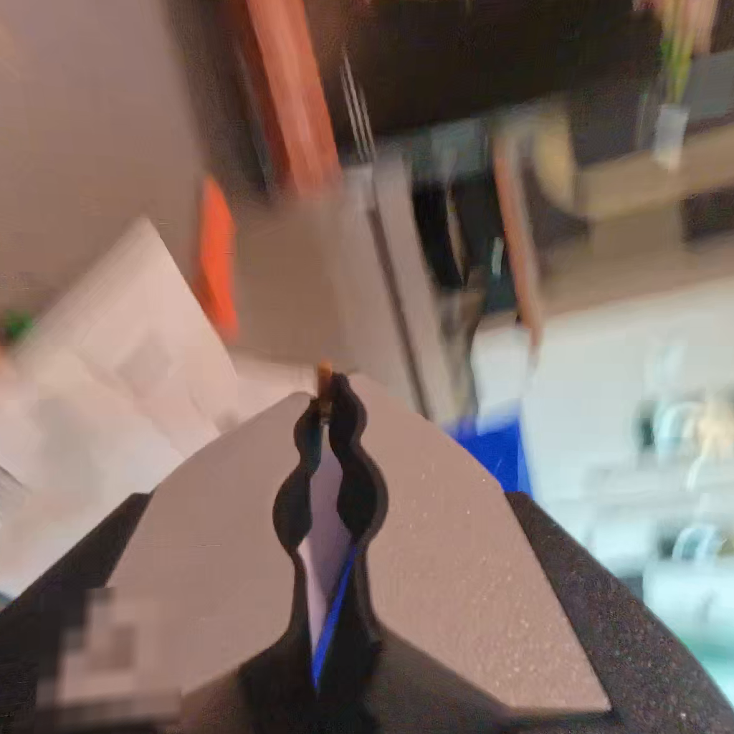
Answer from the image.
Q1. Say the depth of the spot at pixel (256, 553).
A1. 3.1in

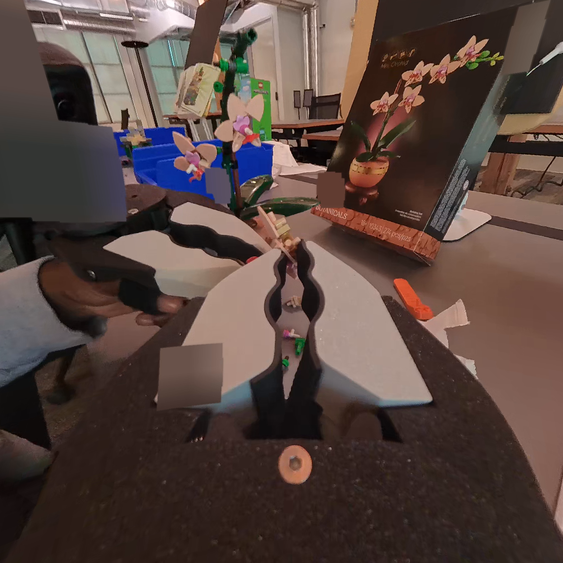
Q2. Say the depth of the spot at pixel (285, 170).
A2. 34.3in

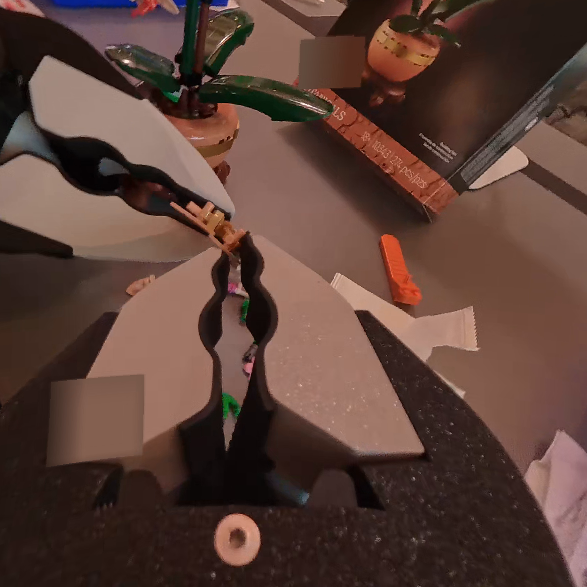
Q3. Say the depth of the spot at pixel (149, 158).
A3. 5.3in

